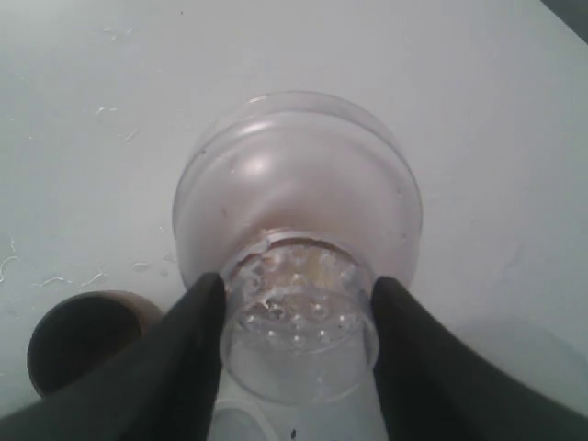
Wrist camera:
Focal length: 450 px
Estimate how far point [458, 243] lies from point [118, 198] in the physical scene. Reply in plain English. -> The distance separating point [118, 198] and point [458, 243] is roughly 27.0 centimetres.
Estimate how far point [529, 221] lies from point [518, 78] in the physical scene. Reply in plain English. -> The distance separating point [518, 78] and point [529, 221] is roughly 13.6 centimetres.
Estimate how far point [491, 346] lies from point [136, 39] in the physical scene. Reply in plain English. -> The distance separating point [136, 39] and point [491, 346] is roughly 37.7 centimetres.
Tell me the distance between the camera and point [50, 285]. Reply in plain English. -> Point [50, 285] is at a depth of 32.9 centimetres.
How far back from the lens is point [518, 78]? Reply in plain English. -> From the viewpoint of this photo, point [518, 78] is 41.5 centimetres away.
